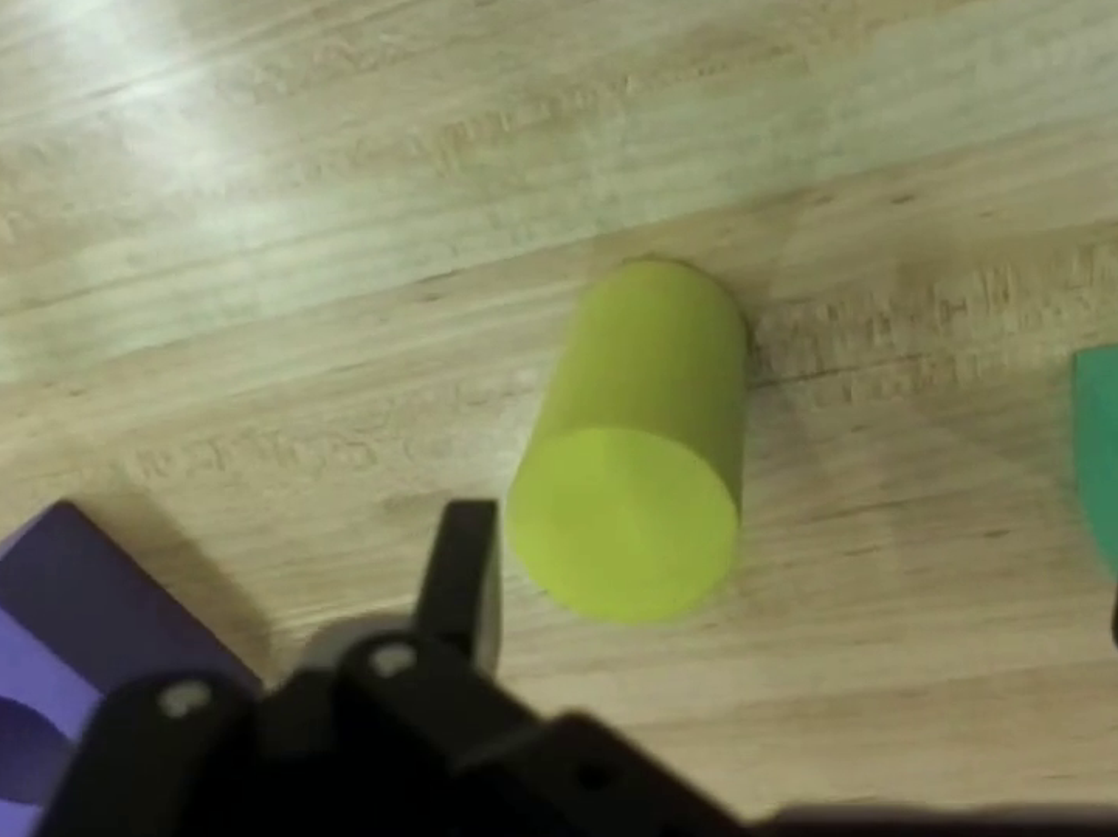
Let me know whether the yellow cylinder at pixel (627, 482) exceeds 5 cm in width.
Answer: no
